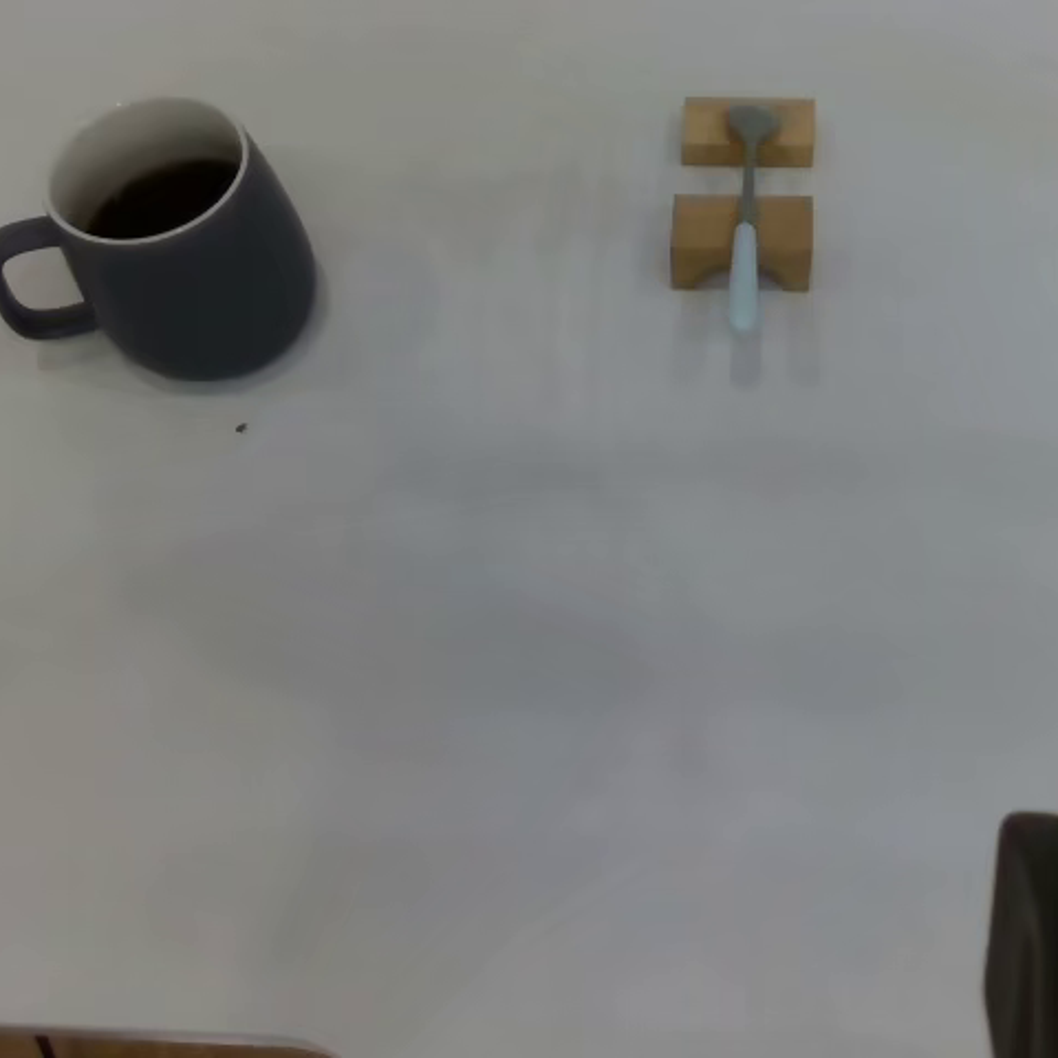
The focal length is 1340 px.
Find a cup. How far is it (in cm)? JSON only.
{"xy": [201, 298], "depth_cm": 52.5}
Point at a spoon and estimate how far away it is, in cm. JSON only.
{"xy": [754, 122], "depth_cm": 61.4}
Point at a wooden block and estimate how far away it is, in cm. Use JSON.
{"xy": [710, 144], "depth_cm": 61.5}
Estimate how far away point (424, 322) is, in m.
0.589
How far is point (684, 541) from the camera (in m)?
0.540
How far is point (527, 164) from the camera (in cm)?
62.9
